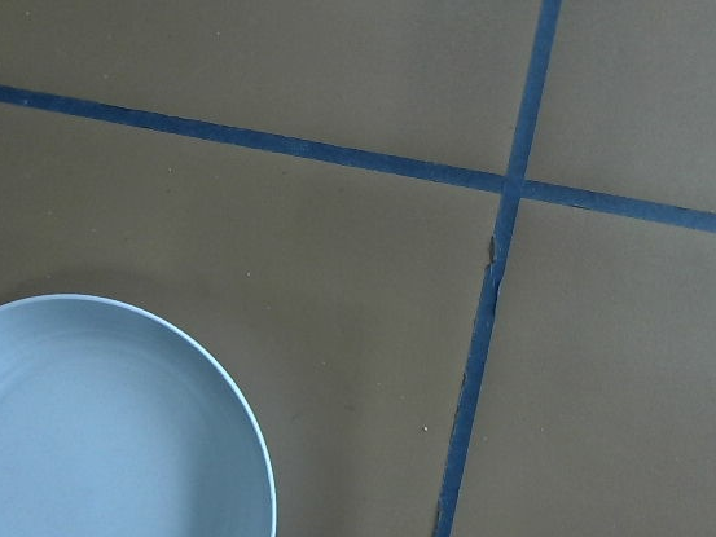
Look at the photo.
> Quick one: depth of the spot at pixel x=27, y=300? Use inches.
12.9
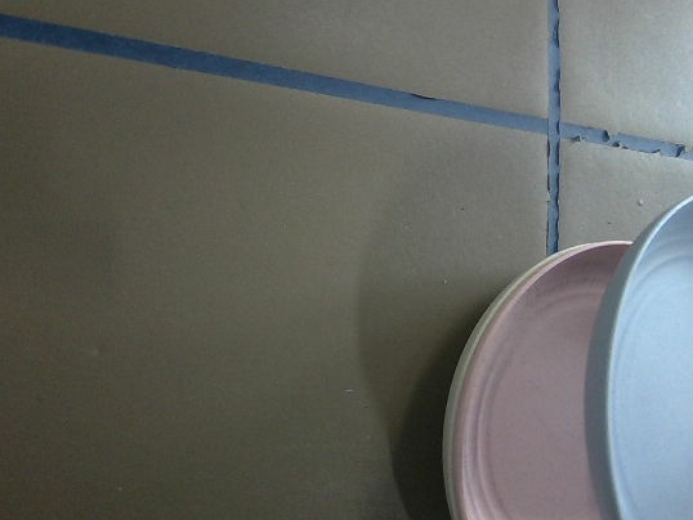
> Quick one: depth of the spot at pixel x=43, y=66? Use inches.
10.3
